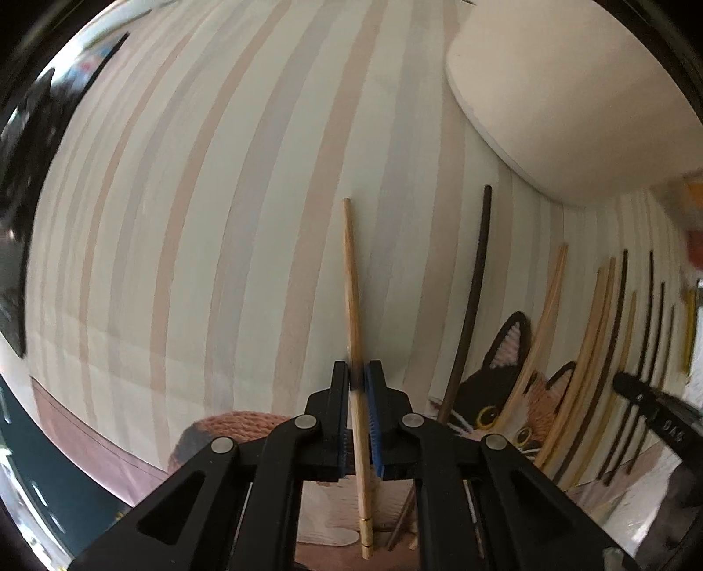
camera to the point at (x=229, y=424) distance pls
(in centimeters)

About 13.3 centimeters

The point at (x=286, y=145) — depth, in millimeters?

About 141 millimeters

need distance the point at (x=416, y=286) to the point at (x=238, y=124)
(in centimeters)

About 15.3 centimeters

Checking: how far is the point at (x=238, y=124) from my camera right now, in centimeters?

About 13.8 centimeters

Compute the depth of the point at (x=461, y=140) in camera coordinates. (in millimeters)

About 146 millimeters

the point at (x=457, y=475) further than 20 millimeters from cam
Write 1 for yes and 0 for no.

1

